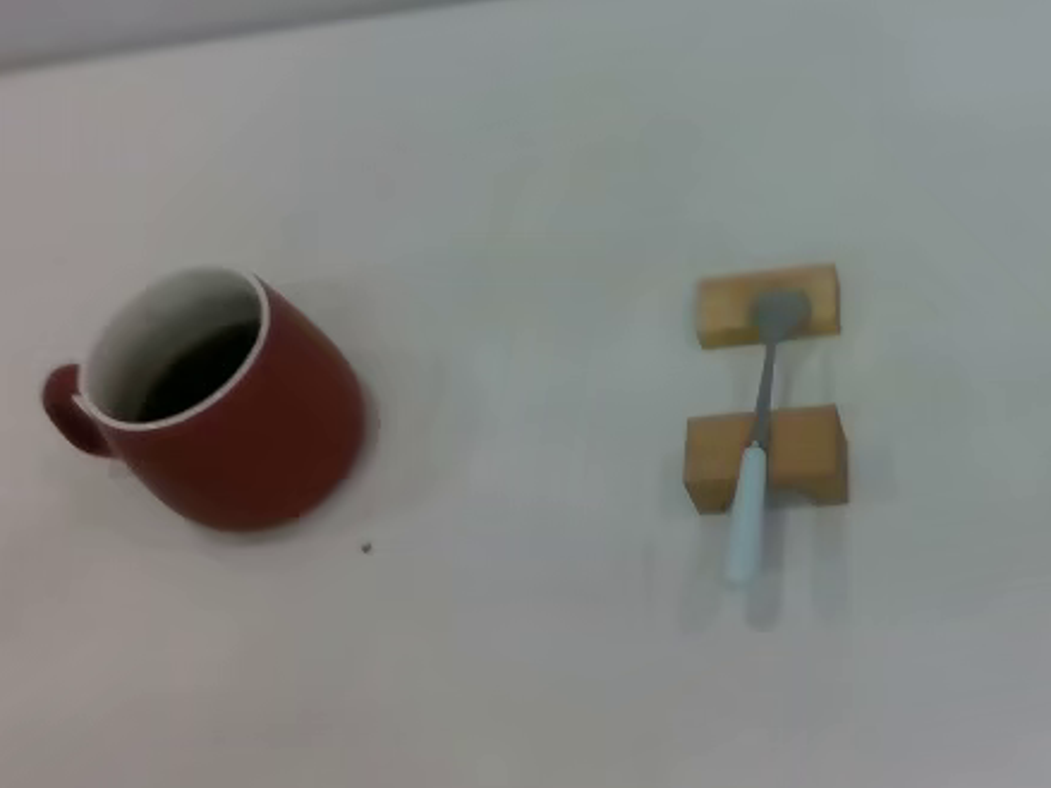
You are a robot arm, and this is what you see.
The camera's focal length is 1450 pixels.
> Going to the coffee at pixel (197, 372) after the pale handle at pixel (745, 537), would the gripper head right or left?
Left
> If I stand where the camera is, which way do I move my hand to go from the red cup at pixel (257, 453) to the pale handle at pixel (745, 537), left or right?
Right
